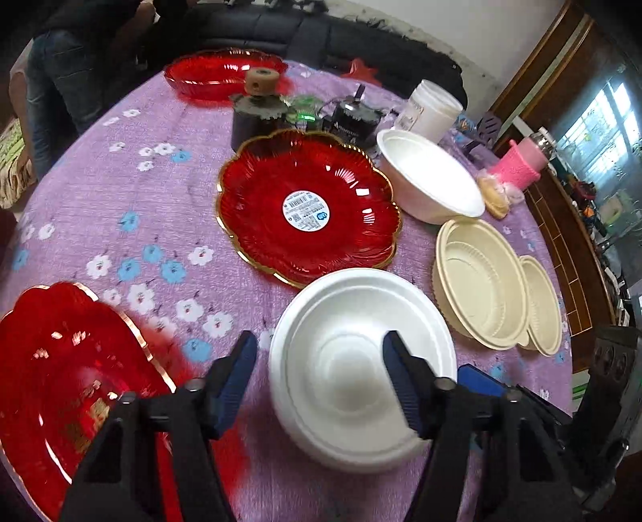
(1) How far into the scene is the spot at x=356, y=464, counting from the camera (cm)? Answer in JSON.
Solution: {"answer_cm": 10.7}
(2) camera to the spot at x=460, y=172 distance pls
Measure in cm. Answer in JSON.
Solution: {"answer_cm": 26.9}
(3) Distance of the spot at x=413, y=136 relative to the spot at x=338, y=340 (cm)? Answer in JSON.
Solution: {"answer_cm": 27.1}
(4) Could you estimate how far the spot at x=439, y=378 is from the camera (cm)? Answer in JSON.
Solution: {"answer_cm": 7.7}
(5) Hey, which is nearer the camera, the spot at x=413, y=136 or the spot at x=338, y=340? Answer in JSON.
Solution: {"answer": "spot at x=338, y=340"}
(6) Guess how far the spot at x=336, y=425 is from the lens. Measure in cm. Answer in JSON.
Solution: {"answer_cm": 13.8}
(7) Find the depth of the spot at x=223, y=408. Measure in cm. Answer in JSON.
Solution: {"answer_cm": 7.1}
